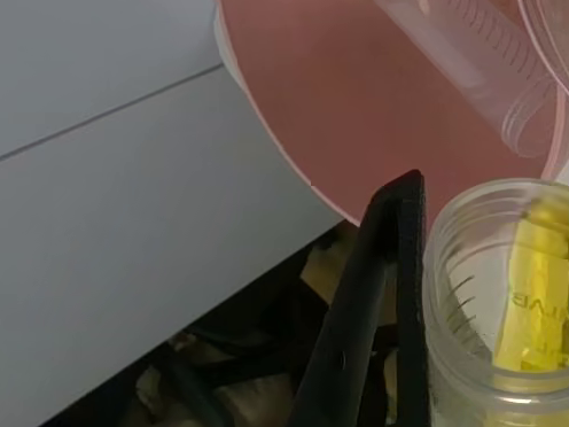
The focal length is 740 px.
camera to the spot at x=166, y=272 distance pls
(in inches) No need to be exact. 26 inches.
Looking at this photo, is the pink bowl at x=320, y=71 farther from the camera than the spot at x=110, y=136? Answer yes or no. No.
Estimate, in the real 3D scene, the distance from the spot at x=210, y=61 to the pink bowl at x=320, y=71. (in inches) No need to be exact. 7 inches.
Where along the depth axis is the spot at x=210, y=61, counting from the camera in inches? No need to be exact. 18 inches.
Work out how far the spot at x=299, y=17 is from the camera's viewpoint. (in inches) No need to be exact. 12 inches.
